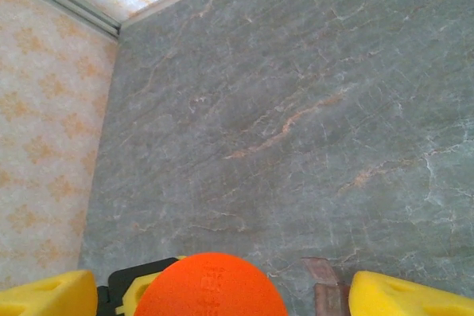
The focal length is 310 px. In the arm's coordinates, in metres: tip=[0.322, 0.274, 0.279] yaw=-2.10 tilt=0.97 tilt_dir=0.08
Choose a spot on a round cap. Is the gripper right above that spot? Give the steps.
Round cap: at (210, 307)
Spot straight below the gripper: (242, 284)
Offset right in the image: about -0.008 m
Offset up in the image: about -0.007 m
Image right, in the arm's axes = (cos(yaw), sin(yaw)) = (cos(-2.10), sin(-2.10)) = (-0.505, -0.863)
Image up, in the arm's axes = (-sin(yaw), cos(yaw)) = (0.863, -0.505)
Move = offset right * image right + offset up * image up = -0.008 * (-0.505, -0.863) + (-0.007) * (0.863, -0.505) = (-0.002, 0.010) m
New position = tip + move = (0.322, 0.274) + (-0.002, 0.010) = (0.320, 0.284) m
Distance to move = sqrt((-0.002)^2 + 0.010^2) = 0.010 m
Lined up (within 0.02 m)? 0.010 < 0.02, so yes
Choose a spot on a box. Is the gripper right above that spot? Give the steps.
Box: at (327, 294)
Spot straight below the gripper: (242, 284)
Offset right in the image: about -0.065 m (as if seen from straight overhead; perspective puts the point's pixel right of the landing spot)
Offset up in the image: about -0.023 m
Image right, in the arm's axes = (cos(yaw), sin(yaw)) = (cos(-2.10), sin(-2.10)) = (-0.505, -0.863)
Image up, in the arm's axes = (-sin(yaw), cos(yaw)) = (0.863, -0.505)
Move = offset right * image right + offset up * image up = -0.065 * (-0.505, -0.863) + (-0.023) * (0.863, -0.505) = (0.013, 0.068) m
New position = tip + move = (0.322, 0.274) + (0.013, 0.068) = (0.335, 0.342) m
Distance to move = sqrt(0.013^2 + 0.068^2) = 0.069 m
Lined up (within 0.02 m)? 0.069 >= 0.02, so no
